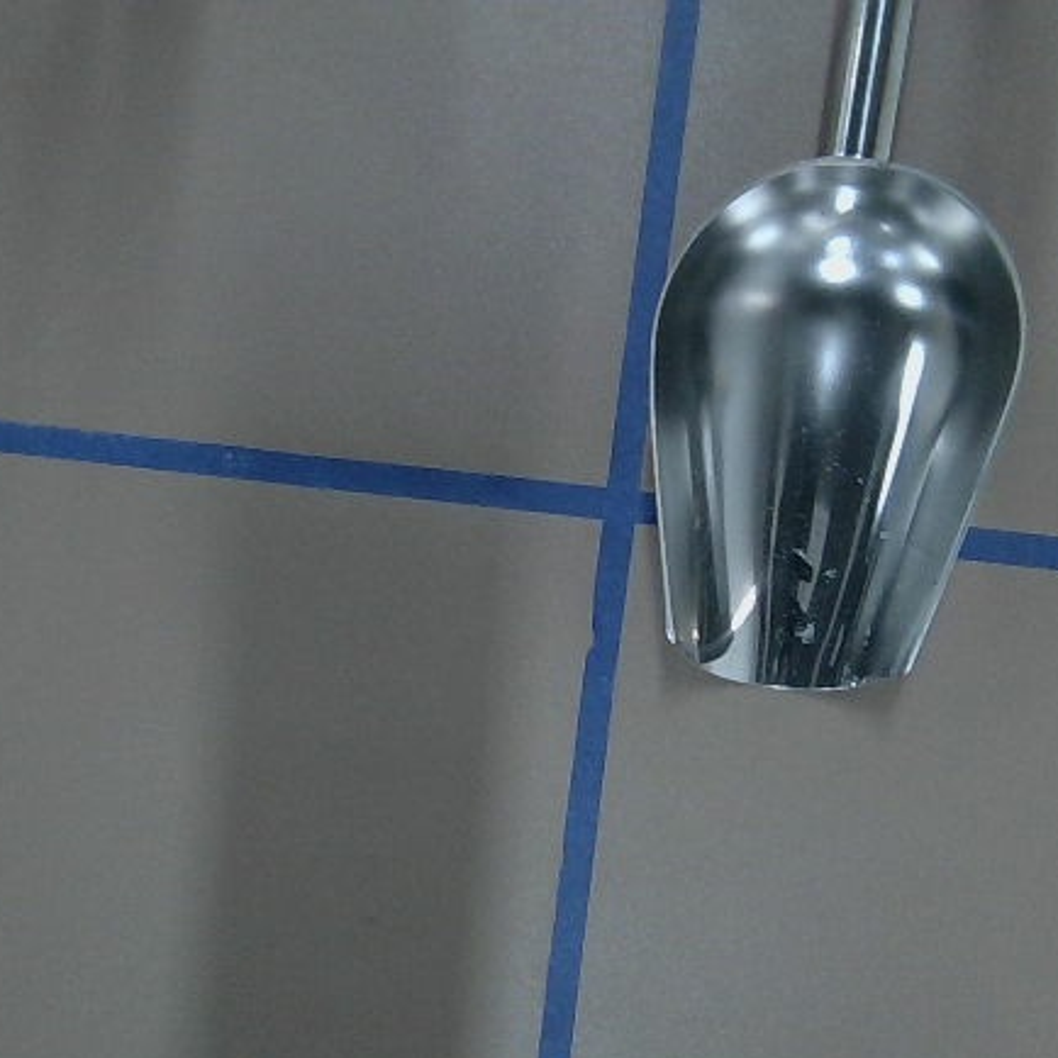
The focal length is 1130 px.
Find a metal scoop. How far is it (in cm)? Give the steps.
Pixel: (839, 452)
Opposite edges: (652, 344), (1022, 344)
Apparent size = 1022 - 652 = 370 px
Physical size: about 9.9 cm
Depth = focal length * physical size / apparent size = 1130 * 9.9 / 370 = 30.2 cm
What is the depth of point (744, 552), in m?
0.317
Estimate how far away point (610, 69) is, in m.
0.341
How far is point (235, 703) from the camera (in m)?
0.356
